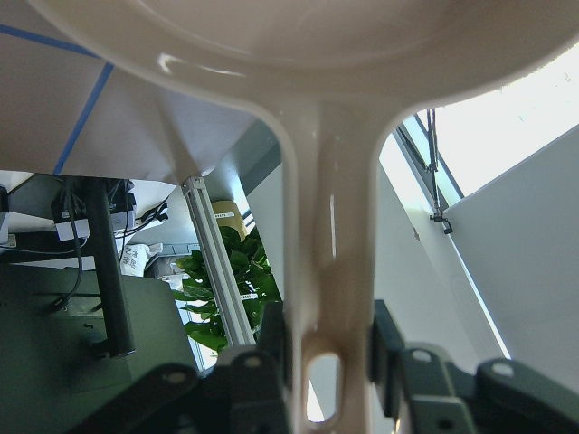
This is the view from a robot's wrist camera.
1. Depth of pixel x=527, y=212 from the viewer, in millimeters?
1433 mm
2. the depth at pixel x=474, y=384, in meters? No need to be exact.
0.10 m
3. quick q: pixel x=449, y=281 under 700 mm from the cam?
no
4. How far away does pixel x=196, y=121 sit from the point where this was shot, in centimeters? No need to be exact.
61 cm
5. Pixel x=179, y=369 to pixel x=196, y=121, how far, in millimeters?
552 mm
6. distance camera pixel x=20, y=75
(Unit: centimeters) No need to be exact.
45 cm
